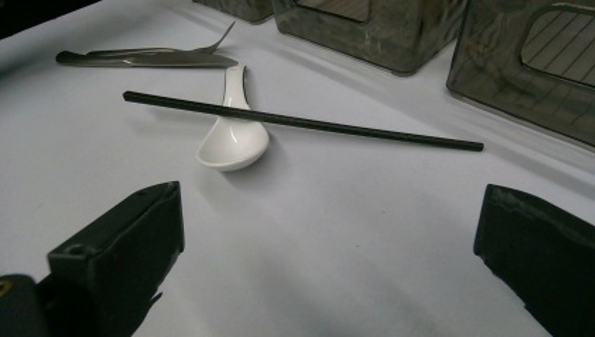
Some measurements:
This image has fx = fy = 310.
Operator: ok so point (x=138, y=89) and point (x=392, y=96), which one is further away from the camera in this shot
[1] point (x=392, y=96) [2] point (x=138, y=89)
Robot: [2]
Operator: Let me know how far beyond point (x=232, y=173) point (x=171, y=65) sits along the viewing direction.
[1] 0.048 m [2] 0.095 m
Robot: [2]
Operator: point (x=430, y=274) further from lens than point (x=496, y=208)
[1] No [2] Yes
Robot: [2]
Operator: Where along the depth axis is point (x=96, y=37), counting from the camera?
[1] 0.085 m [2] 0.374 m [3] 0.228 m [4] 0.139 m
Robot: [2]
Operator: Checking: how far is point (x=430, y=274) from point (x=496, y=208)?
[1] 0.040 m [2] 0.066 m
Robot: [2]
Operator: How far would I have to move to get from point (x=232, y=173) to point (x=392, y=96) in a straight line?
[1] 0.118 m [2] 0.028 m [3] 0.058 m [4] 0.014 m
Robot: [1]
